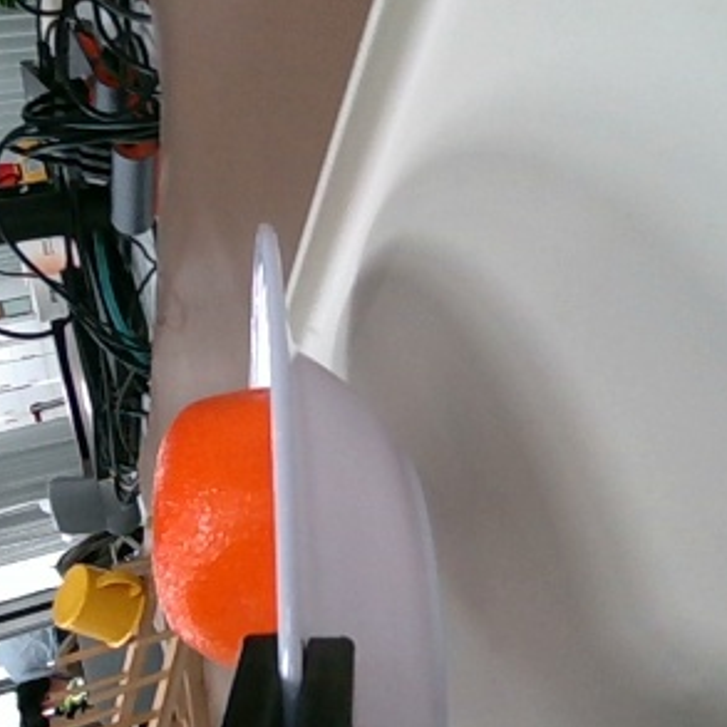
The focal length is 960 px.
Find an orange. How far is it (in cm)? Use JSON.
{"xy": [212, 470], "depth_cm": 21.5}
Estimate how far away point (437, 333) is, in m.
0.254
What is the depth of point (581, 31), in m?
0.171
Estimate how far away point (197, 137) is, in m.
0.493
